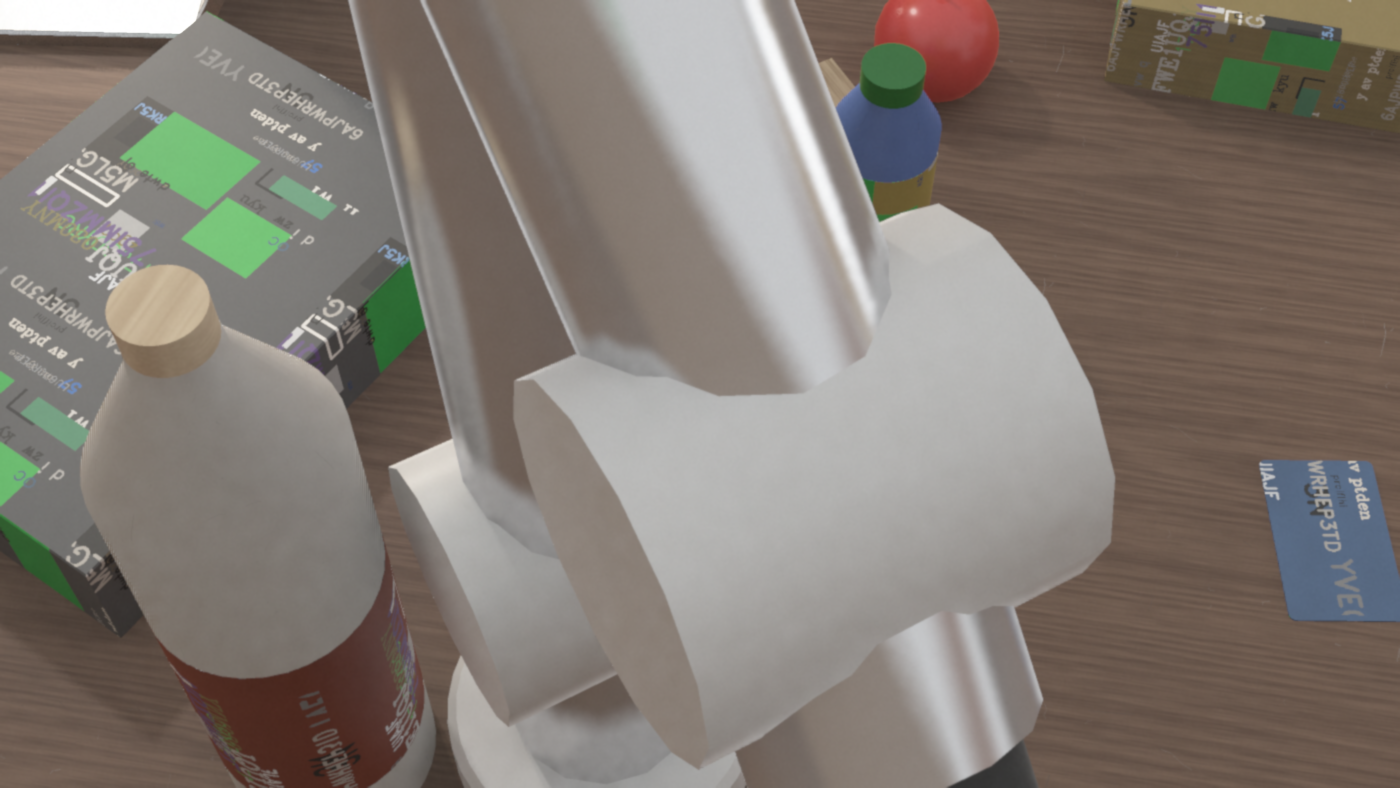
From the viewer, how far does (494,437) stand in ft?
1.799

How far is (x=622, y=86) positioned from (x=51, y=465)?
0.513 metres

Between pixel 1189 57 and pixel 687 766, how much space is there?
0.493 metres

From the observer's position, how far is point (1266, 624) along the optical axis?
32.15 inches

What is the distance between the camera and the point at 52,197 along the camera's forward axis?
2.906 feet

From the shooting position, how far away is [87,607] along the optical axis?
80.8 centimetres

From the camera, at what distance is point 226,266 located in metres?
0.861

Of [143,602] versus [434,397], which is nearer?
[143,602]

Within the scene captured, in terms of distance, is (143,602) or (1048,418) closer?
(1048,418)

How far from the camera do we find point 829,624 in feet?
1.281

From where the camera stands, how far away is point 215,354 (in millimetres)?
539

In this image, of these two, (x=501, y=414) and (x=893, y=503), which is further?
(x=501, y=414)

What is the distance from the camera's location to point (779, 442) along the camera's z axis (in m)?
0.385

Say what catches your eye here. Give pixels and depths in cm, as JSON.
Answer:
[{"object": "bottle", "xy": [254, 546], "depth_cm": 56.8}, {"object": "box", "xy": [211, 202], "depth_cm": 88.4}]

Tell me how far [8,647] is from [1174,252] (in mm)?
601

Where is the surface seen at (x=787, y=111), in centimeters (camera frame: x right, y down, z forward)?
(1.9, -6.0, 38.6)

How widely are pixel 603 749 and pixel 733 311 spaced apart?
361 mm

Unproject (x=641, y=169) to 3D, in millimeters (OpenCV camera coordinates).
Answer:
(-12, -47, 376)
